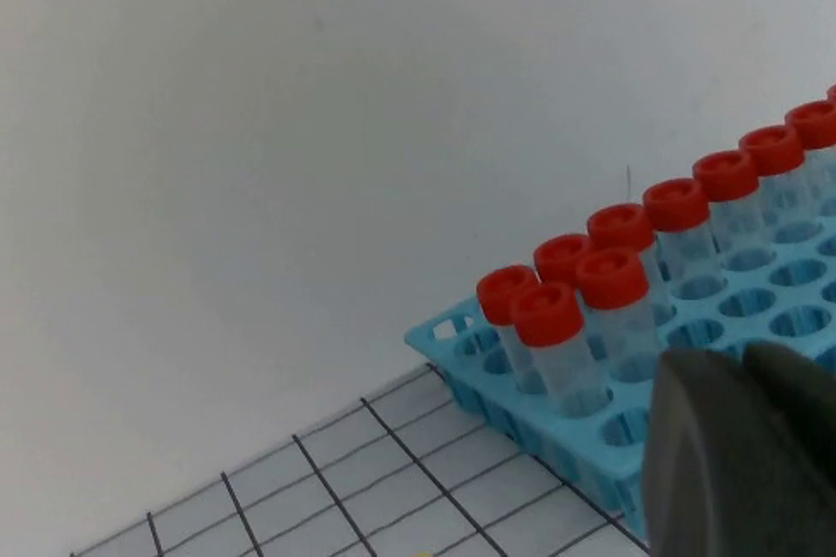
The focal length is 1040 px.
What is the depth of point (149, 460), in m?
0.630
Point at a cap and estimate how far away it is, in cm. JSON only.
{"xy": [677, 206], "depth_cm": 49.7}
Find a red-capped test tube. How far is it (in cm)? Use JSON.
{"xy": [547, 312], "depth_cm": 45.3}
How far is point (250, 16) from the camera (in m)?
0.600
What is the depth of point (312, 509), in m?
0.611
